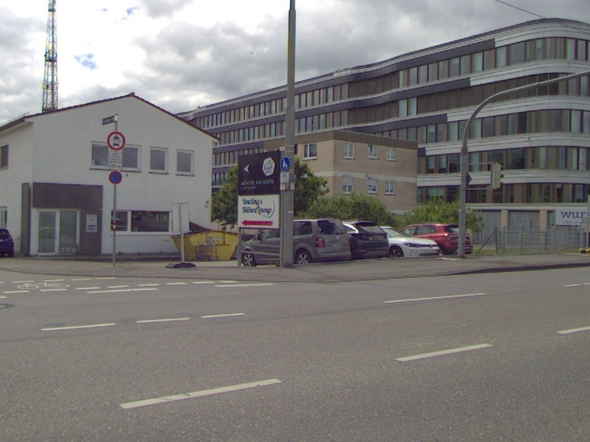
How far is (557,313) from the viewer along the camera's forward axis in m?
9.33

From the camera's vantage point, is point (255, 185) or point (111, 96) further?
point (111, 96)

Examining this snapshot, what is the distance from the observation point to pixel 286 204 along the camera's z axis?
16881 millimetres

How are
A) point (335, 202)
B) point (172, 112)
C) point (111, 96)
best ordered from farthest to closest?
point (335, 202) > point (172, 112) > point (111, 96)

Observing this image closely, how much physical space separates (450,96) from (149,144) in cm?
4493

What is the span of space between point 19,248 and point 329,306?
22.8 metres

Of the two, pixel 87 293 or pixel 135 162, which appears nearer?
pixel 87 293

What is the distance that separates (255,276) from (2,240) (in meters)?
17.5

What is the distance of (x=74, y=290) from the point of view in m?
10.4

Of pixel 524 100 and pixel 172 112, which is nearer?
pixel 172 112

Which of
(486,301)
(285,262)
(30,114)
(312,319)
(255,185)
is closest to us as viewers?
(312,319)

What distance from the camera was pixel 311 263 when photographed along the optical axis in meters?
17.0

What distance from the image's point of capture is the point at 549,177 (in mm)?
60260

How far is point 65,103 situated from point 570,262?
23084 millimetres

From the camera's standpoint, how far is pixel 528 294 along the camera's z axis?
11762mm

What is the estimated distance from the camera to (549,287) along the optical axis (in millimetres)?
13263

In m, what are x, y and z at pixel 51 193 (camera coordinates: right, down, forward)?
(-12.20, -1.32, 27.12)

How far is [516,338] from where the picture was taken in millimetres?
7262

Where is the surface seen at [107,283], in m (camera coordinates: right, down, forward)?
(-3.95, 1.29, 11.59)

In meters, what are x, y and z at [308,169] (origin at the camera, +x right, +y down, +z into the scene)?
(0.83, -3.57, 40.86)

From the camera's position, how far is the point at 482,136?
210ft

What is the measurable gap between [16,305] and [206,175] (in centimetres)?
2561

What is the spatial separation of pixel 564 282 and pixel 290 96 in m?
8.39
